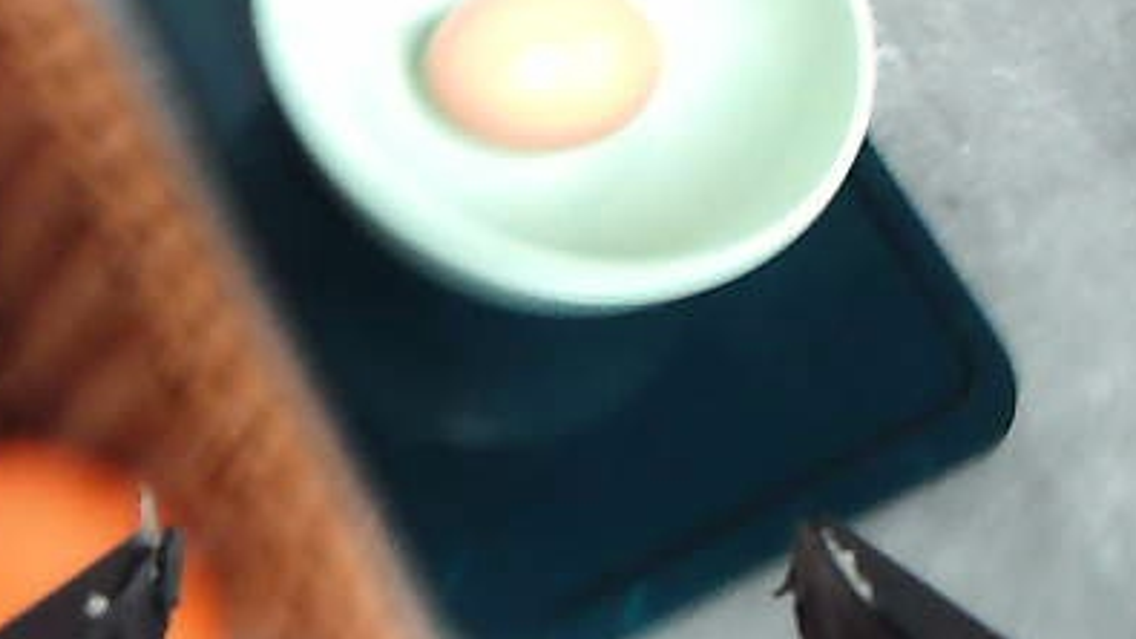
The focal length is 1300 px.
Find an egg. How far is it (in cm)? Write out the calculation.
Location: (542, 61)
Edges: (424, 64), (660, 64)
Apparent size = 660 - 424 = 236 px
Actual size ≈ 6.2 cm
Depth = focal length * actual size / apparent size = 1300 * 6.2 / 236 = 34.2 cm
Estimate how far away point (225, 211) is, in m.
0.310
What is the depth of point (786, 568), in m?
0.312
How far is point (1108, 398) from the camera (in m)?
0.351
